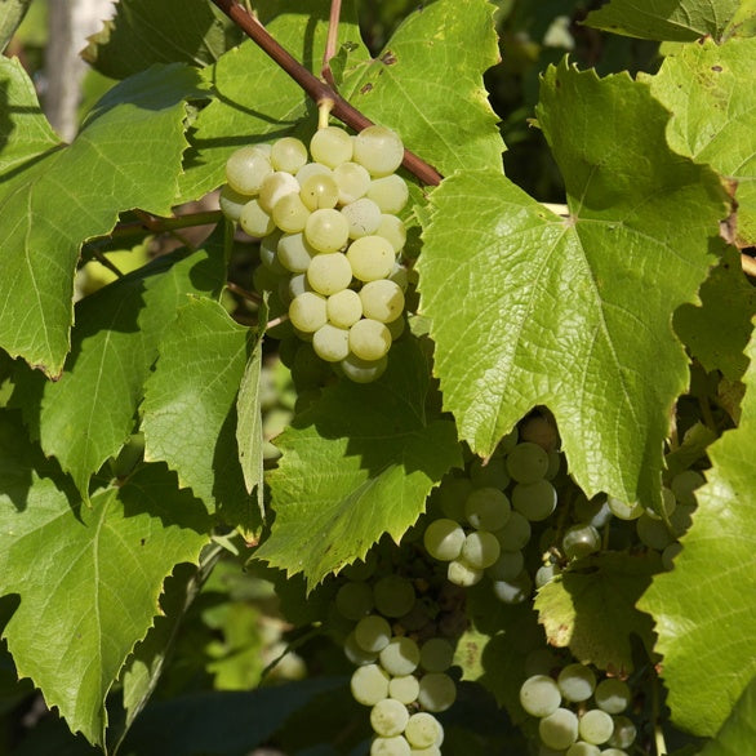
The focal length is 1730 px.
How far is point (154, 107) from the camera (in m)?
0.677
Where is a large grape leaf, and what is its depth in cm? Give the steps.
Position in the image: (573, 285)
Edge pixels: (577, 479), (604, 80)
Apparent span = √((604 - 577)² + (479 - 80)²) = 400 px
Real span ≈ 13.9 cm
Depth = focal length · real span / apparent span = 1730 · 13.9 / 400 = 60.1 cm
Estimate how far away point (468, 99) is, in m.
0.668
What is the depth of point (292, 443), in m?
0.661
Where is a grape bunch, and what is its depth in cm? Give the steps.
Position in the image: (328, 238)
Edge pixels: (297, 139), (372, 379)
Apparent span = √((372 - 297)² + (379 - 139)²) = 251 px
Real span ≈ 9.1 cm
Depth = focal length · real span / apparent span = 1730 · 9.1 / 251 = 62.7 cm
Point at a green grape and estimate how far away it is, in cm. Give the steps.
Position in the image: (378, 150)
Edge pixels: (358, 134), (397, 167)
Apparent span = √((397 - 358)² + (167 - 134)²) = 51 px
Real span ≈ 1.9 cm
Depth = focal length · real span / apparent span = 1730 · 1.9 / 51 = 64.5 cm
